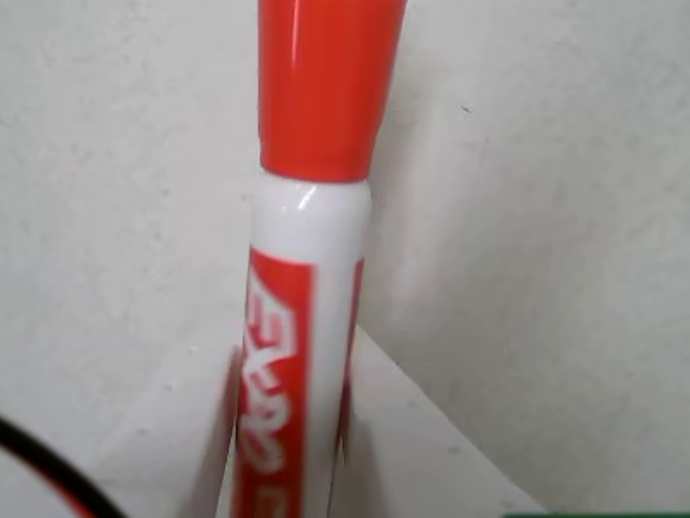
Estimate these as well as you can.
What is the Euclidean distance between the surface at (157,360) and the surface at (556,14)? ~9.7 cm
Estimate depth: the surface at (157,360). ~12.1 cm
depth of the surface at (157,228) ~11.1 cm
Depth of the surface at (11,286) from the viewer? ~11.5 cm
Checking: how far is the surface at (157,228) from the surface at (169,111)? ~2.2 cm
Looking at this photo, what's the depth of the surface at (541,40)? ~10.2 cm
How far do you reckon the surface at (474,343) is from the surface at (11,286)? ~9.3 cm
